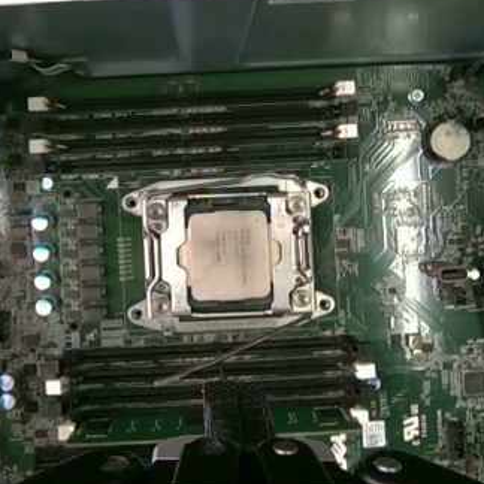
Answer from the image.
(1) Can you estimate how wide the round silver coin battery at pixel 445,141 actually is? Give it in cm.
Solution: 2.4 centimetres.
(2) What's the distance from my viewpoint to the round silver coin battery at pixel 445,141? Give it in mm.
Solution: 293 millimetres.
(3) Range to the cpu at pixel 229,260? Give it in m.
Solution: 0.289 metres.
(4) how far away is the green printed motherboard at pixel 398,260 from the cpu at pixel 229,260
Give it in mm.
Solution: 86 millimetres.
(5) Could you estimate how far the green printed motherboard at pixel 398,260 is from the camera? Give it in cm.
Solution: 29.8 centimetres.
